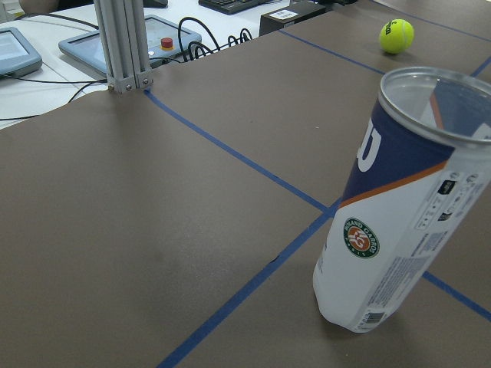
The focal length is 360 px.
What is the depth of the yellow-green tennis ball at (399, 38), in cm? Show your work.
True size ≈ 6.8 cm
Edge pixels: (385, 25), (408, 47)
Apparent size = √((408 − 385)² + (47 − 25)²) = 32 px
Depth = focal length × true size / apparent size = 360 × 6.8 / 32 = 76.5 cm
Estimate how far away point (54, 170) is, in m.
0.433
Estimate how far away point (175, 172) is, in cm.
44.8
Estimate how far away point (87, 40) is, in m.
0.881
